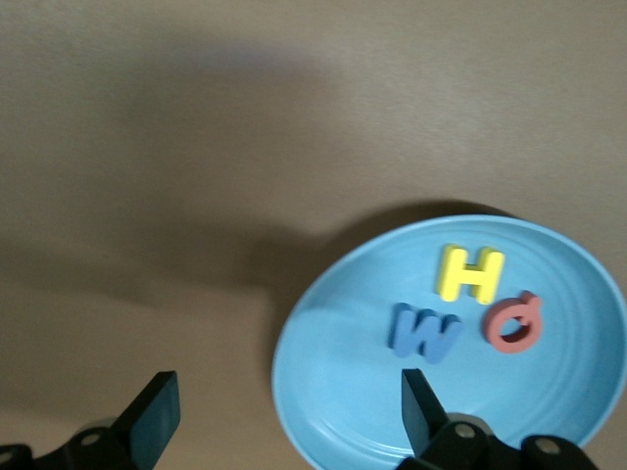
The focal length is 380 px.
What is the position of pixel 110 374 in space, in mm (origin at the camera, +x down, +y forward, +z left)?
(86, 235, 128)

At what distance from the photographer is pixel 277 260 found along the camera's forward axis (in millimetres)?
211

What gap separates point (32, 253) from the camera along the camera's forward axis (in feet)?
0.68

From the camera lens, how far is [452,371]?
23.3cm

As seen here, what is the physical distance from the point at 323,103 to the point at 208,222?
0.283 ft

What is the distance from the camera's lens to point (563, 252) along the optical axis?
7.50 inches

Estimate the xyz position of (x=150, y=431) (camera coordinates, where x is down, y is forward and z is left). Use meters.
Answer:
(0.064, 0.123, 0.054)

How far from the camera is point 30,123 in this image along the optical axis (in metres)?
0.18

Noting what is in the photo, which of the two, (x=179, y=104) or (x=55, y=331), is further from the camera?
(x=55, y=331)

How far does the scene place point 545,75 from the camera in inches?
7.17

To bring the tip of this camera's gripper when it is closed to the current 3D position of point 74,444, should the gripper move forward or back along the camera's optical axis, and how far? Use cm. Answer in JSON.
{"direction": "back", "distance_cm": 6.3}

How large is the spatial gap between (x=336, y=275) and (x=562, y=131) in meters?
0.14

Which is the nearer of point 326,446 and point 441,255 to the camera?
point 441,255

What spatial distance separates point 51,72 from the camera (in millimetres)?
177

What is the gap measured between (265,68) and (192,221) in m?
0.09

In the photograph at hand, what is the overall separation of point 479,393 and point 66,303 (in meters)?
0.26

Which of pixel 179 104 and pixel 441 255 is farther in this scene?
pixel 441 255

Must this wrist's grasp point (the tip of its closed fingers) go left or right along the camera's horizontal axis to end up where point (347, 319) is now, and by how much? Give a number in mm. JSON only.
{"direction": "right", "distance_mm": 29}

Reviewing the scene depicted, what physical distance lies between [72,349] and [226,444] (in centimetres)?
11.7

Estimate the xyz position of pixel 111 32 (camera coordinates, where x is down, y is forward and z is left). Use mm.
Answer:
(-93, 172, 94)

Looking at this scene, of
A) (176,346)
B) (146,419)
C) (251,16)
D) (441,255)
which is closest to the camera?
(146,419)

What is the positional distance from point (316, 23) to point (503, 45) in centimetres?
8.8

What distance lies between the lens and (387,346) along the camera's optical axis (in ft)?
0.74

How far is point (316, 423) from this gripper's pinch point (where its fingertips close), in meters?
0.09

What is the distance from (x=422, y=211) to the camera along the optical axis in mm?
204

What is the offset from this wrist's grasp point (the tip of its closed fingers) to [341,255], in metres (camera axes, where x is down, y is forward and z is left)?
(-0.049, 0.047, -0.025)

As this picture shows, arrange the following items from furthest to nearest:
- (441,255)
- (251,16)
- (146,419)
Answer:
(441,255) → (251,16) → (146,419)
